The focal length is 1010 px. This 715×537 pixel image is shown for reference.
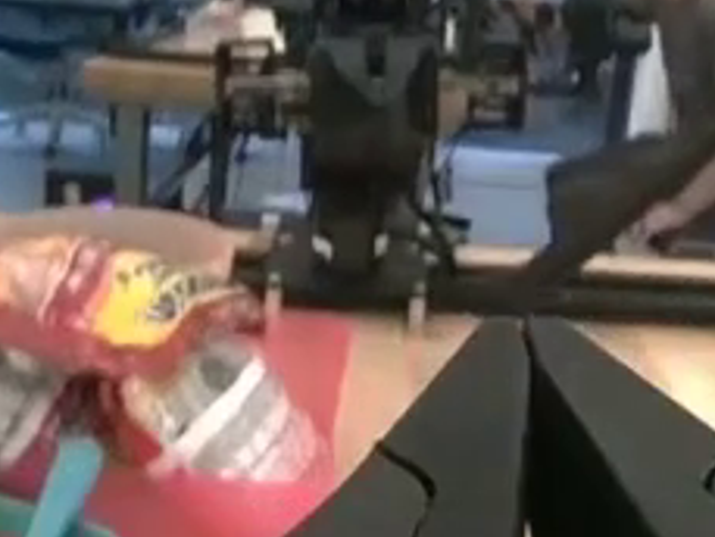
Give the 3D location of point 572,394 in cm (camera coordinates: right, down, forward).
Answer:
(1.8, 1.1, 8.5)

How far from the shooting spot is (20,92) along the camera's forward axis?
4676mm

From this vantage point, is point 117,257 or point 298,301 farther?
point 298,301

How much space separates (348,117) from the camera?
581mm

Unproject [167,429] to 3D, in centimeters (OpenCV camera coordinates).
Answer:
(-7.5, 6.4, 41.9)

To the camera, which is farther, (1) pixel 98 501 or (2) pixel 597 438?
(1) pixel 98 501

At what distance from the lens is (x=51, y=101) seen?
15.279 feet

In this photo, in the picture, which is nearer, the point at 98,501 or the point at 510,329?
the point at 510,329

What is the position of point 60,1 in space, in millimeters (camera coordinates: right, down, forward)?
(-1289, -1171, 4455)

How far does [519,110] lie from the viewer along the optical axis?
2.039 feet

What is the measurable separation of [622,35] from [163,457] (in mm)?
1670

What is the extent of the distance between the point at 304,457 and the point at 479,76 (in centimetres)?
27.7

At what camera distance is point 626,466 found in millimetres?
72

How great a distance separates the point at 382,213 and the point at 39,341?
0.41m

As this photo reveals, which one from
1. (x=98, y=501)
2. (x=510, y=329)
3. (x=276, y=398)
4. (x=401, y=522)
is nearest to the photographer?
(x=401, y=522)

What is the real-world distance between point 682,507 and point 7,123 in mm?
4939

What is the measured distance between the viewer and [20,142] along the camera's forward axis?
4.74 metres

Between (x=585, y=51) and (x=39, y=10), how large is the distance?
3.19 metres

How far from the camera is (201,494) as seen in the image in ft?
1.31

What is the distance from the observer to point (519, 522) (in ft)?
0.22

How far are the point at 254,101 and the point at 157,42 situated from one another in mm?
1839

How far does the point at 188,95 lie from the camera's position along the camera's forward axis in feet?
6.56

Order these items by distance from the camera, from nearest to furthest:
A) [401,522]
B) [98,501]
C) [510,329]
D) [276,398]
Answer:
[401,522]
[510,329]
[98,501]
[276,398]
